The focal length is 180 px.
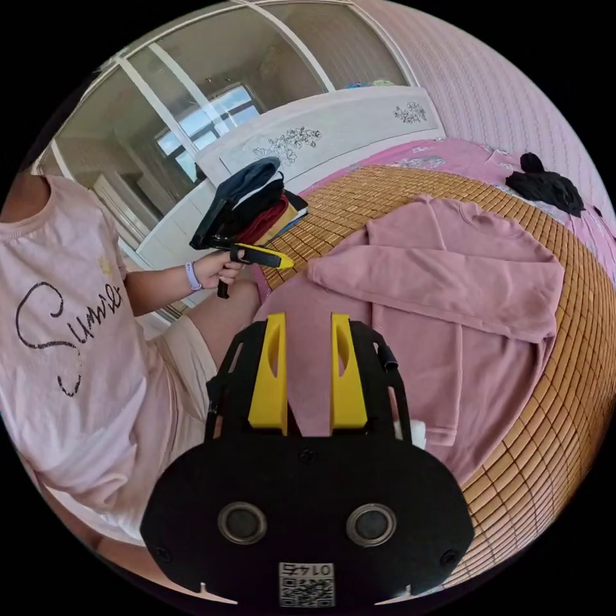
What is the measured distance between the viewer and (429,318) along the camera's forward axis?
0.800 feet

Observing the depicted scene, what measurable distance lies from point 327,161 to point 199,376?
3.971 ft

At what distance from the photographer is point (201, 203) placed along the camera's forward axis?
883 millimetres

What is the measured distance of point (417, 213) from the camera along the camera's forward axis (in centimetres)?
37.5

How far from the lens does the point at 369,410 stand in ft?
0.199

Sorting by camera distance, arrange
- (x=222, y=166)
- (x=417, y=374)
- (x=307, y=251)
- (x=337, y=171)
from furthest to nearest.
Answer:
1. (x=337, y=171)
2. (x=222, y=166)
3. (x=307, y=251)
4. (x=417, y=374)

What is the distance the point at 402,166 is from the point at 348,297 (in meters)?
0.909

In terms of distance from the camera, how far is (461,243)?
0.282 m

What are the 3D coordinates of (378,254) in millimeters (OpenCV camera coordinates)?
(148, -127, 355)

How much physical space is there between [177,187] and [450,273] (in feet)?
4.750

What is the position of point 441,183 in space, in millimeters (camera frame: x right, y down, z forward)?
(492, -482, 453)

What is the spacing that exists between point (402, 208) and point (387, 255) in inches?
7.48

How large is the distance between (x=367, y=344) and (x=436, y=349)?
0.201m

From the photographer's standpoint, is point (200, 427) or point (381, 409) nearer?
point (381, 409)

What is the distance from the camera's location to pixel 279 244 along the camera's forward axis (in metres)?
0.630

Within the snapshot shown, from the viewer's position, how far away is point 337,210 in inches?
23.65

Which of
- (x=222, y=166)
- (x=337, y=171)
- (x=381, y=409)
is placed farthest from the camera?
(x=337, y=171)

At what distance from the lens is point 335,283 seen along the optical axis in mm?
363

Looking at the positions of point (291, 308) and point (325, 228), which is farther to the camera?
point (325, 228)

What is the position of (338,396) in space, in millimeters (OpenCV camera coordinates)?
(12, 32, 67)

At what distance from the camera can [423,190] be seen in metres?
0.467

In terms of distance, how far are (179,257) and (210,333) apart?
103.6 centimetres

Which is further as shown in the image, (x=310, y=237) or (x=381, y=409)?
(x=310, y=237)
